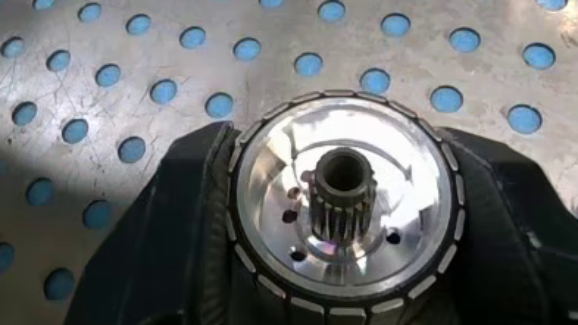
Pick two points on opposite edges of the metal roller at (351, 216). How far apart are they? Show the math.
True span ≈ 3.4 cm
Edges: (231, 216), (462, 216)
Apparent span = 462 − 231 = 231 px
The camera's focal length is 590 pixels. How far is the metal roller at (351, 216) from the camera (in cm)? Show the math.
Distance from the camera = focal length × true span / apparent span = 590 × 3.4 / 231 = 8.7 cm
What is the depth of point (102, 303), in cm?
6.2
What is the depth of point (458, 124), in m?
0.118
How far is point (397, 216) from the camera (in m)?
0.085
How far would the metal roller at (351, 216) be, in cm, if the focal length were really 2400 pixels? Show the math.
Distance from the camera = focal length × true span / apparent span = 2400 × 3.4 / 231 = 35.3 cm
